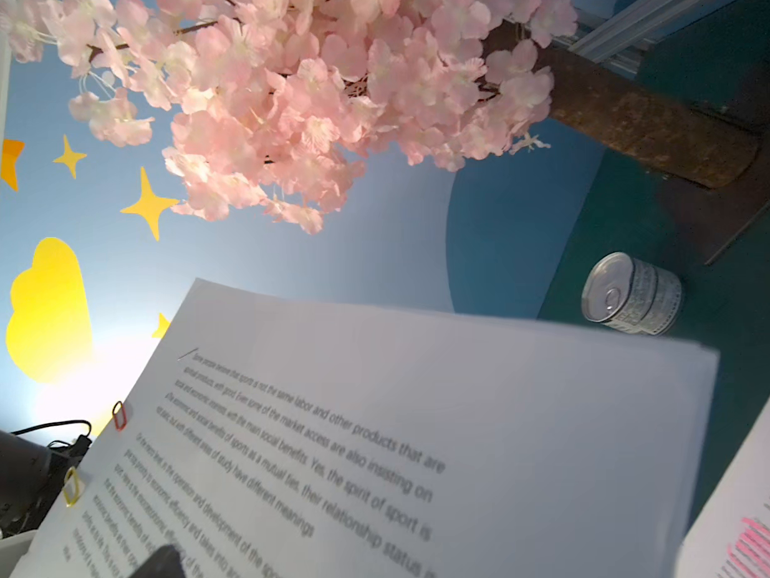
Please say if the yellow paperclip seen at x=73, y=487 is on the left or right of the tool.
Left.

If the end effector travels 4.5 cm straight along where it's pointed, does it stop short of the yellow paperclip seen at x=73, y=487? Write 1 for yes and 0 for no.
1

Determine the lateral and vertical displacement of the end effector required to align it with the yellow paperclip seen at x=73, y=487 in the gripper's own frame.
Left 13.7 cm, down 6.3 cm.

